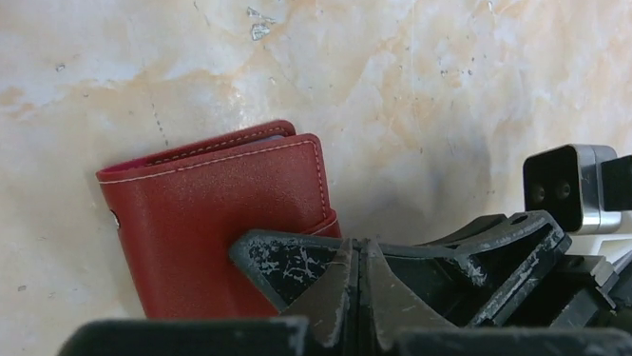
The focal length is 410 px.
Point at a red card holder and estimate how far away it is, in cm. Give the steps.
Location: (237, 183)
Edges: (127, 258), (328, 203)
Size in pixels = √((328 − 127)² + (258 − 203)²) = 208 px
Actual size ≈ 7.6 cm
Distance = focal length × actual size / size in pixels = 410 × 7.6 / 208 = 15.0 cm
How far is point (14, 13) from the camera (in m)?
0.119
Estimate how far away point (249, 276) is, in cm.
14.8
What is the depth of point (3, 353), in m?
0.131
